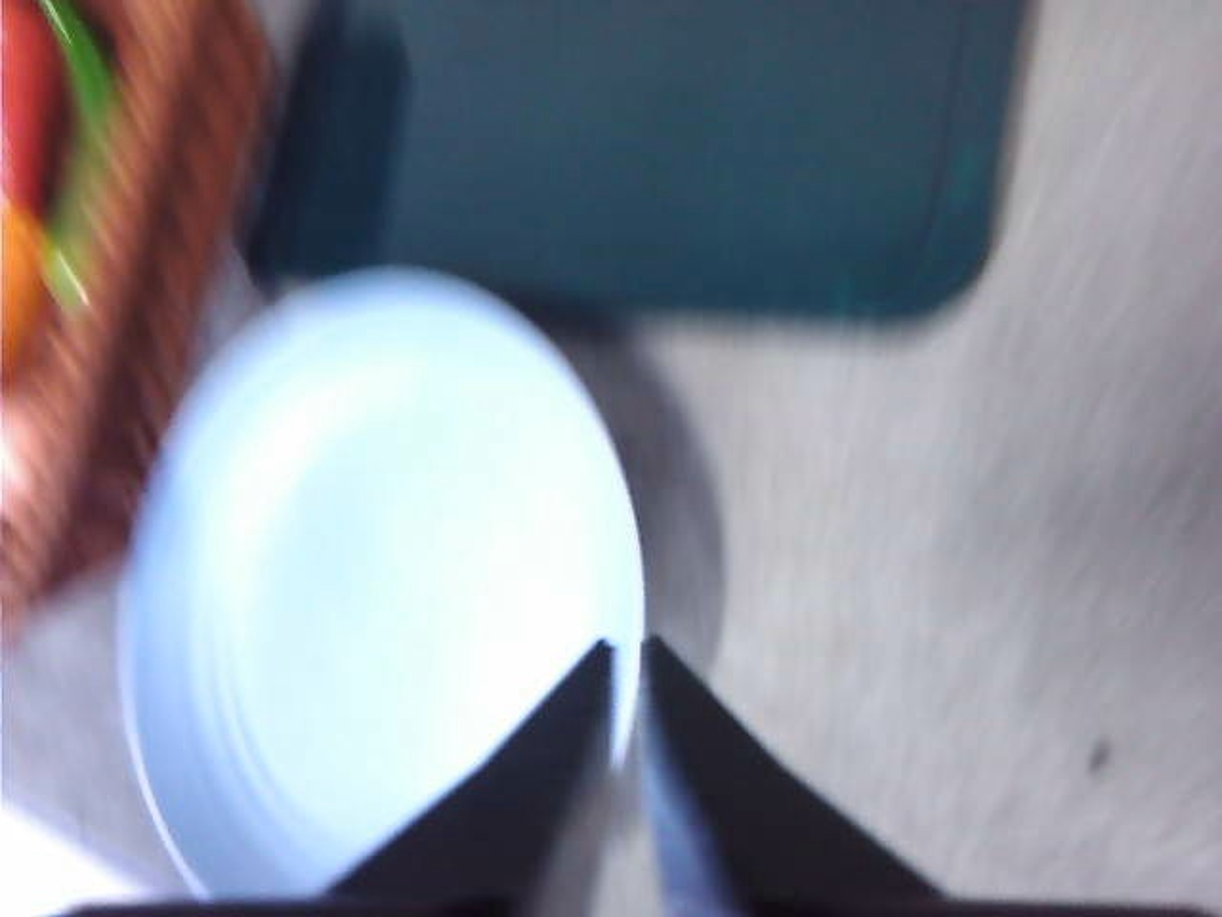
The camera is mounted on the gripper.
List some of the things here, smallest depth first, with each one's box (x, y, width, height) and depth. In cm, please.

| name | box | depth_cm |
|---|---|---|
| dark green tray | [252, 0, 770, 317] | 22.5 |
| brown wicker basket | [0, 0, 271, 638] | 28.8 |
| red vegetable | [0, 0, 65, 214] | 34.3 |

